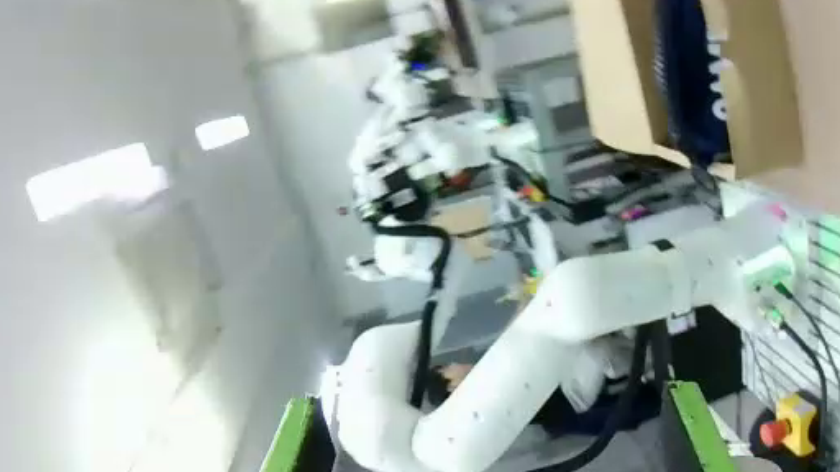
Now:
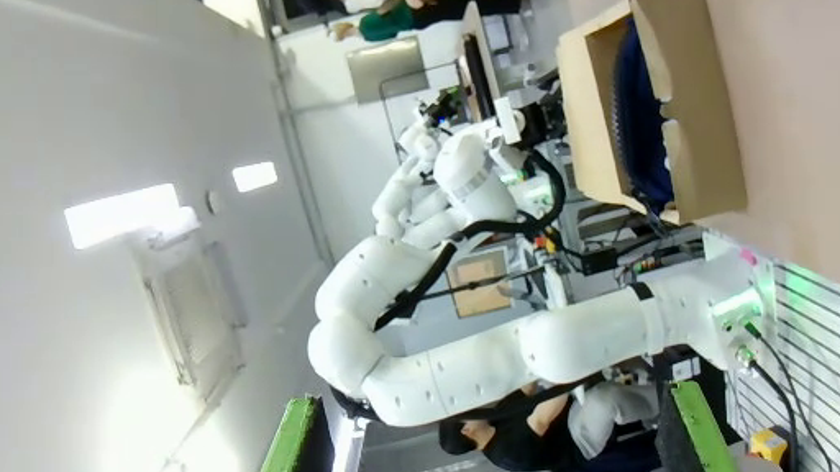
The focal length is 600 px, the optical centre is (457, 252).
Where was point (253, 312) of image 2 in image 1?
[228, 272]
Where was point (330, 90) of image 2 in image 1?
[295, 41]
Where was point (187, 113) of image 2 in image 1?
[152, 71]
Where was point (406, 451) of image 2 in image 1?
hidden
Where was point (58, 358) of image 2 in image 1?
[29, 338]
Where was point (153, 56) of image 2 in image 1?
[114, 13]
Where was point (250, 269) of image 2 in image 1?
[222, 228]
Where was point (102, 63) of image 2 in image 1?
[61, 23]
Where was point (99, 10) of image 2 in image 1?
out of view
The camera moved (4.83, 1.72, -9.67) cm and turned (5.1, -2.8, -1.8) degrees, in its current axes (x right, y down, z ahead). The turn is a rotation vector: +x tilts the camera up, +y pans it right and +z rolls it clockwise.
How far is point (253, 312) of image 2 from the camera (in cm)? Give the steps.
Match in image 1: (228, 272)
Lens distortion: too large to triangulate
Estimated depth ≈ 388.6 cm
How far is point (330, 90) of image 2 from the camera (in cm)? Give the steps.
Match in image 1: (295, 41)
Lens distortion: too large to triangulate
Estimated depth ≈ 591.0 cm
